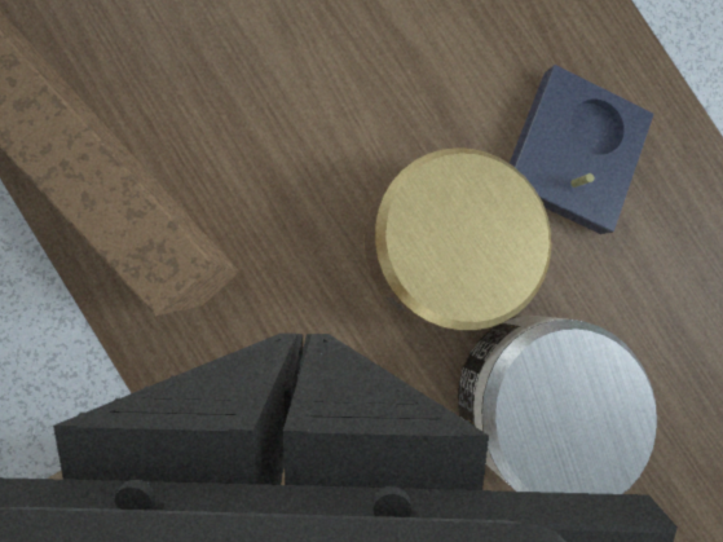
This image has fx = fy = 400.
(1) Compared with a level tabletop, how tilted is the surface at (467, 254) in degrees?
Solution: 0 degrees.
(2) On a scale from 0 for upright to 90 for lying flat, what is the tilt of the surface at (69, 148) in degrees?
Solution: 90 degrees.
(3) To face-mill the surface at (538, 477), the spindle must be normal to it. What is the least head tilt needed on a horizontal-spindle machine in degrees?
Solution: 90 degrees.
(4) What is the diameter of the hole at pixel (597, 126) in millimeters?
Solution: 32 millimeters.
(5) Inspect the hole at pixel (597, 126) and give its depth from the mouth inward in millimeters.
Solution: 5 millimeters.
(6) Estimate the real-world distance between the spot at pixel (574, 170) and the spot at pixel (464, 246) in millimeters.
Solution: 91 millimeters.
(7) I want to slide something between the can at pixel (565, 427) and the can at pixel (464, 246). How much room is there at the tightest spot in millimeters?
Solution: 9 millimeters.
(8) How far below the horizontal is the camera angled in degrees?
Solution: 79 degrees.
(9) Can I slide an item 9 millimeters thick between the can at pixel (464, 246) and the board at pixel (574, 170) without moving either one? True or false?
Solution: False.
